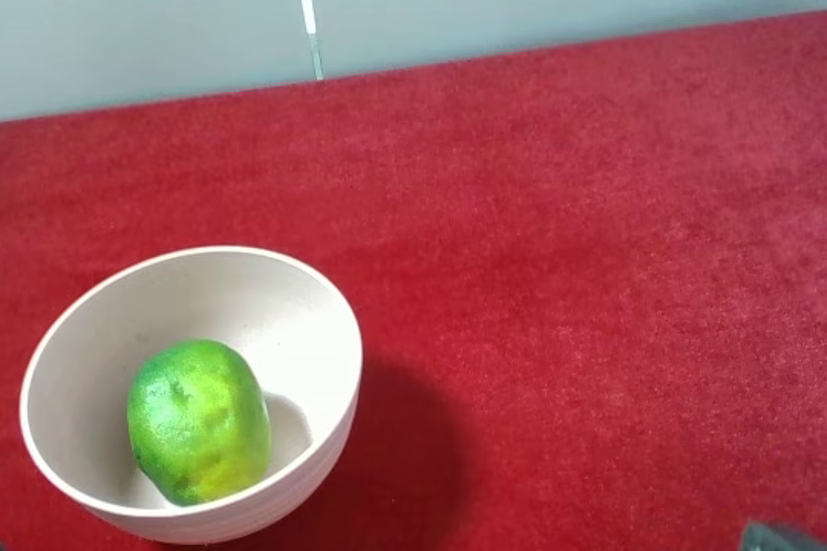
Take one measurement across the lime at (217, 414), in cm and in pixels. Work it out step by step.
Real size ≈ 6.1 cm
Opposite edges: (132, 443), (264, 399)
Apparent size = √((264 − 132)² + (443 − 399)²) = 139 px
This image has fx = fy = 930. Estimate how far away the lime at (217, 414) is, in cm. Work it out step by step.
Depth = focal length × real size / apparent size = 930 × 6.1 / 139 = 40.8 cm
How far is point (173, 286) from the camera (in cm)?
45.9
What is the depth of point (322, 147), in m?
0.601
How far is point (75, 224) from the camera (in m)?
0.578
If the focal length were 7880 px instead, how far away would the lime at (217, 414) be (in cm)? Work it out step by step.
Depth = focal length × real size / apparent size = 7880 × 6.1 / 139 = 345.8 cm
